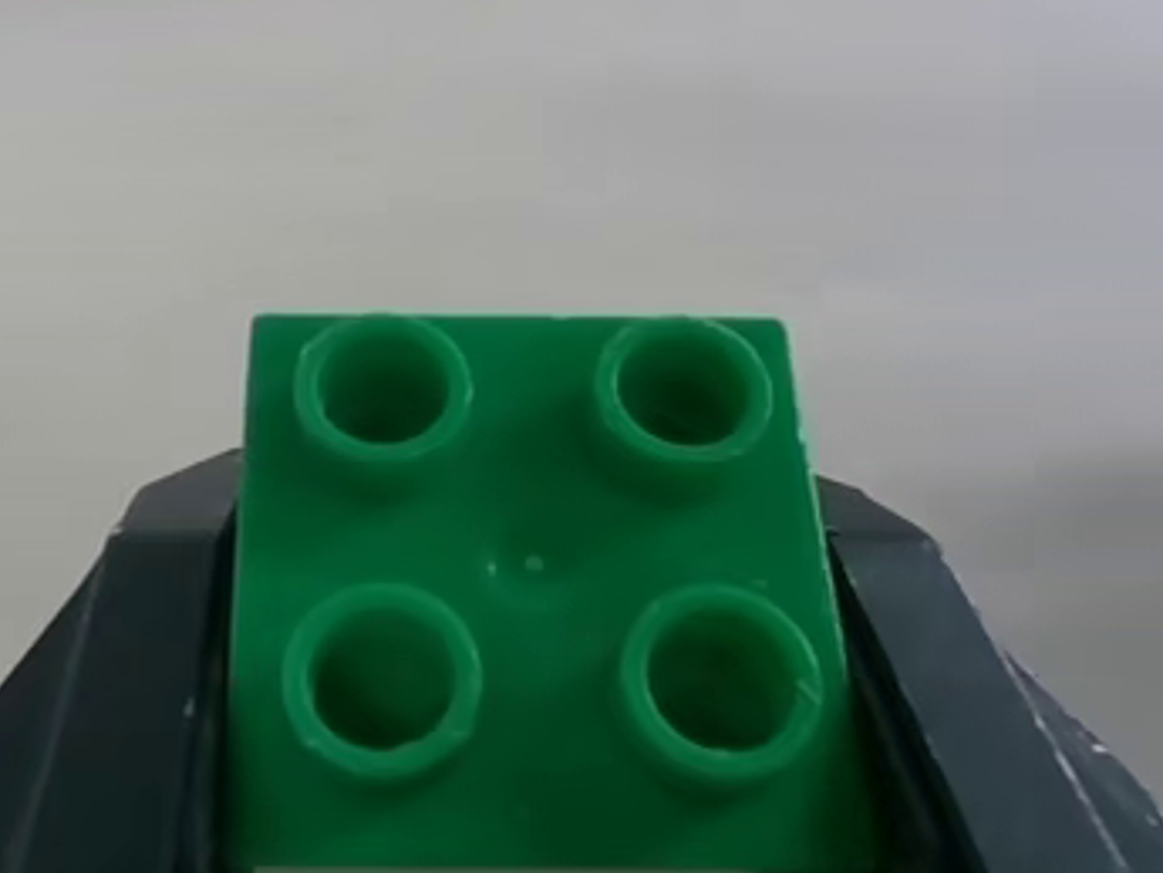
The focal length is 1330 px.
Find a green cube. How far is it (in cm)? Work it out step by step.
Pixel: (530, 611)
Edges: (230, 647), (844, 647)
Apparent size = 844 - 230 = 614 px
True size ~ 3.3 cm
Distance = focal length * true size / apparent size = 1330 * 3.3 / 614 = 7.1 cm
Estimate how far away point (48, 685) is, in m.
0.069
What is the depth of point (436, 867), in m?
0.066
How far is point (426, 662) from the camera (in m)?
0.070
